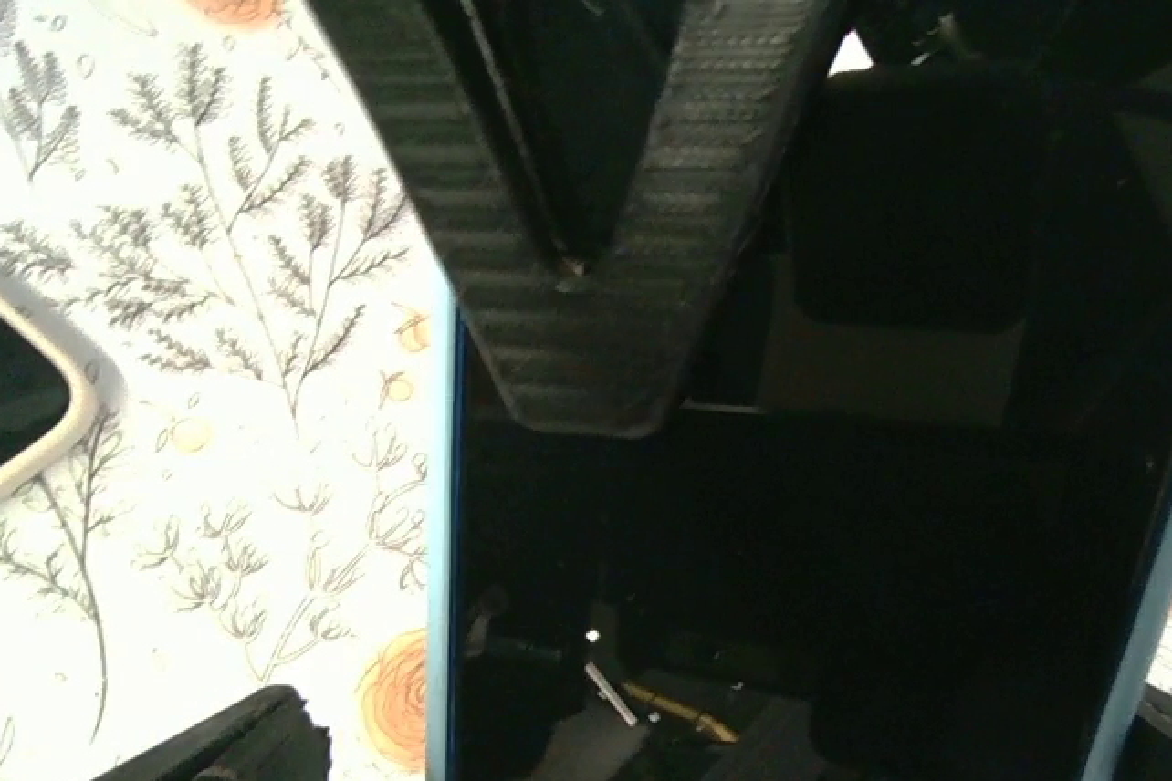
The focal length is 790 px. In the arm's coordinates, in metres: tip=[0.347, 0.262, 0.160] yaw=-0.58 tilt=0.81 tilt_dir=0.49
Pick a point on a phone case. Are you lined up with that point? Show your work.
Phone case: at (37, 457)
Spot straight below the gripper: (698, 723)
Error right in the image: about -0.108 m
Error up in the image: about 0.052 m
Image right, in the arm's axes = (cos(yaw), sin(yaw)) = (cos(-0.58), sin(-0.58)) = (0.836, -0.548)
Image up, in the arm's axes = (-sin(yaw), cos(yaw)) = (0.548, 0.836)
Move = error right * image right + error up * image up = -0.108 * (0.836, -0.548) + 0.052 * (0.548, 0.836) = (-0.062, 0.103) m
Goal = tip + move = (0.347, 0.262) + (-0.062, 0.103) = (0.285, 0.365) m
Distance to move = sqrt((-0.062)^2 + 0.103^2) = 0.120 m
Lined up (within 0.02 m)? 0.120 >= 0.02, so no
